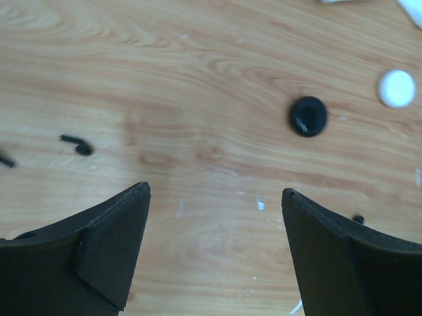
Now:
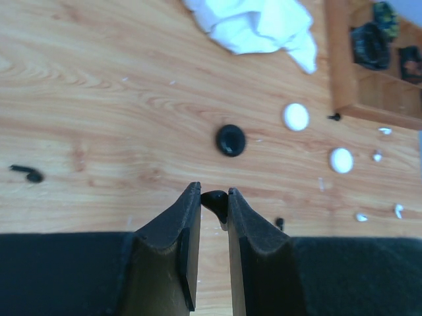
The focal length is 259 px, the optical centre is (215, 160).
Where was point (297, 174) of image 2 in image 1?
[388, 163]
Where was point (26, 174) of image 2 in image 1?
[75, 145]
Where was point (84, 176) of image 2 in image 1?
[135, 151]
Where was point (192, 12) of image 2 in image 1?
out of view
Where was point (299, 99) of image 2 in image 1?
[404, 64]
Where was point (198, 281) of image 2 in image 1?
[254, 278]
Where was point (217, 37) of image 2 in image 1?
out of view
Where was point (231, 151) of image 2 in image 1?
[306, 130]
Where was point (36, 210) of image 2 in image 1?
[85, 185]
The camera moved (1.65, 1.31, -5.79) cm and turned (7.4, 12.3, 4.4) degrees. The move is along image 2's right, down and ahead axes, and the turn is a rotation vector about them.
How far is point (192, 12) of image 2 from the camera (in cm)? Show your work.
Same point in image 1: out of view, so can't triangulate
Estimated depth ≈ 38.5 cm
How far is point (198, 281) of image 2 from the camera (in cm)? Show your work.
Same point in image 1: (254, 278)
Lens distortion: small
Corrected for the turn = (254, 278) rotated by (-7.4, -12.3, -4.4) degrees = (210, 318)
Shift in y = 318 - 281 = 37 px
Pixels from centre = 318 - 160 = 158 px
Depth = (focal length · move down - pixels from centre · move ahead) / shift = (259 · 1.31 - 158 · (-5.79)) / 37 = (339.29 - (-914.82)) / 37 = 1254.11 / 37 = 33.9 cm
